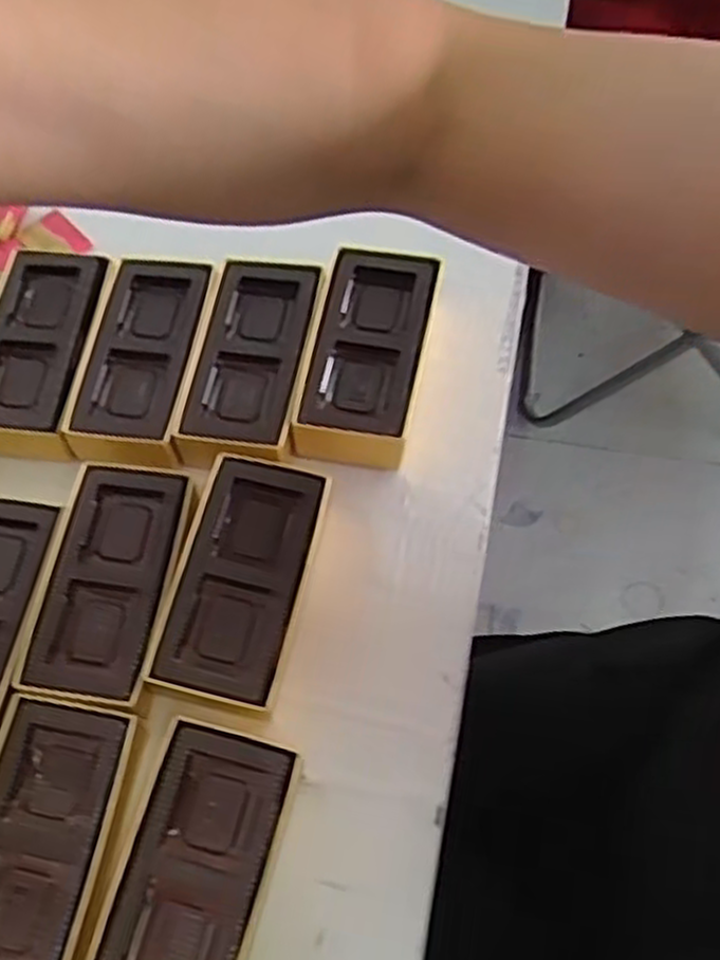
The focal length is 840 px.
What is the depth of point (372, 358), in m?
0.421
